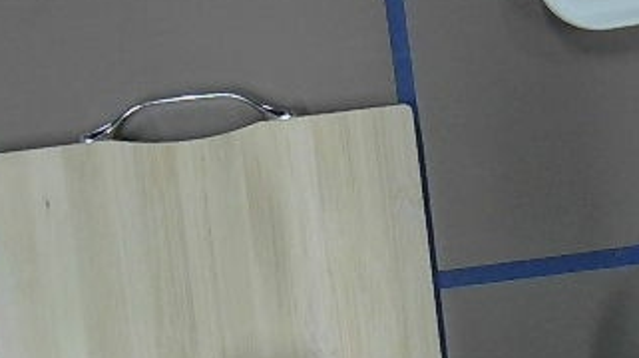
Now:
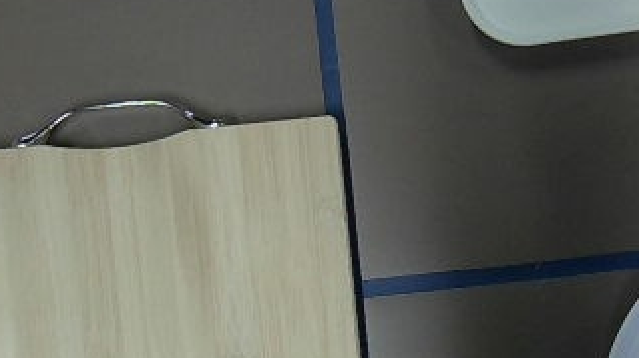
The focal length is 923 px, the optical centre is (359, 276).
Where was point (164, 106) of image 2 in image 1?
[234, 98]
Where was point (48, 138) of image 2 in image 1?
[116, 132]
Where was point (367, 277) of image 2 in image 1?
[443, 267]
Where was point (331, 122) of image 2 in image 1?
[406, 110]
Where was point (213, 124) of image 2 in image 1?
[285, 115]
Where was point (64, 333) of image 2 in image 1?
[136, 331]
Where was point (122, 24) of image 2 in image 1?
[189, 16]
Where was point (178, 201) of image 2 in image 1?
[250, 195]
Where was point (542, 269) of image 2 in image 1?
[621, 255]
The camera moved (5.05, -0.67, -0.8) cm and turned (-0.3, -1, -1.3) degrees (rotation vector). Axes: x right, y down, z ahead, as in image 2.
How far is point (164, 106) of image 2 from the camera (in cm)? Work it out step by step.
Same point in image 1: (234, 98)
Lens distortion: small
With the camera's turn undone = (234, 98) rotated by (0.3, 1, 1.3) degrees = (254, 91)
Disparity in x = 254 − 164 = 90 px
Pixels from centre = 254 − 359 = -105 px
Depth = (focal length × move right − pixels from centre × move ahead) ÷ disparity = (923 × 5.05 − (-105) × (-0.8)) ÷ 90 = (4661.15 − 84) ÷ 90 = 4577.15 ÷ 90 = 50.9 cm
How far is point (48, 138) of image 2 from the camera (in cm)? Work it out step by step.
Same point in image 1: (116, 132)
Lens distortion: small
With the camera's turn undone = (116, 132) rotated by (0.3, 1, 1.3) degrees = (136, 122)
Disparity in x = 136 − 48 = 88 px
Pixels from centre = 136 − 359 = -223 px
Depth = (focal length × move right − pixels from centre × move ahead) ÷ disparity = (923 × 5.05 − (-223) × (-0.8)) ÷ 88 = (4661.15 − 178.4) ÷ 88 = 4482.75 ÷ 88 = 50.9 cm
